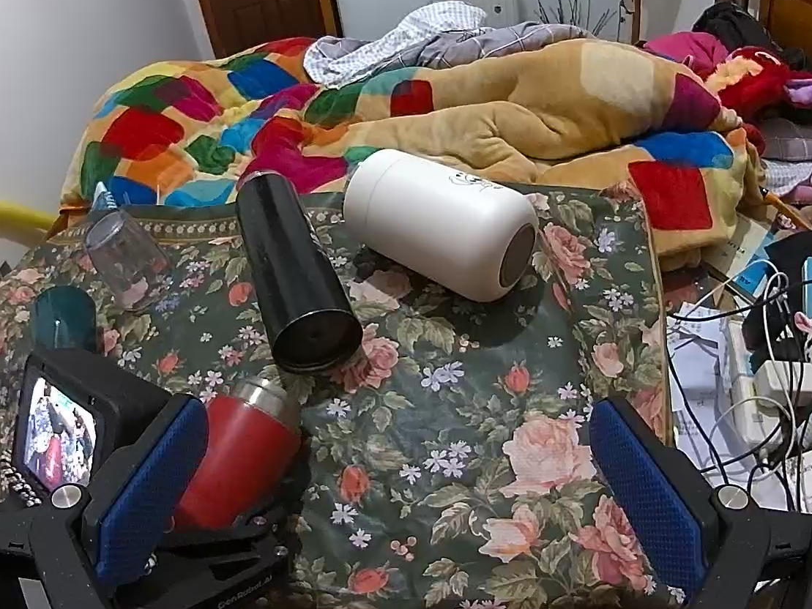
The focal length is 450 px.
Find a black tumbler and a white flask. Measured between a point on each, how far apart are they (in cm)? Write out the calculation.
Black tumbler: at (313, 330), depth ≈ 28.0 cm
White flask: at (464, 230), depth ≈ 27.9 cm
Offset in the image plane ≈ 11.3 cm
Depth offset = 28.0 - 27.9 = 0.1 cm
Distance = √(offset in the image plane² + depth offset²) = √(11.3² + 0.1²) = 11.3 cm
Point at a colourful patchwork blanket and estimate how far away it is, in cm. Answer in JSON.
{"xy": [179, 132], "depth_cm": 76.2}
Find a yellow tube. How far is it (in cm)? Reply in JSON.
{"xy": [12, 214], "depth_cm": 105.5}
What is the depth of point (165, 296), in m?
0.386
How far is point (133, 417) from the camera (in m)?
0.121
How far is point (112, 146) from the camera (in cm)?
70.2
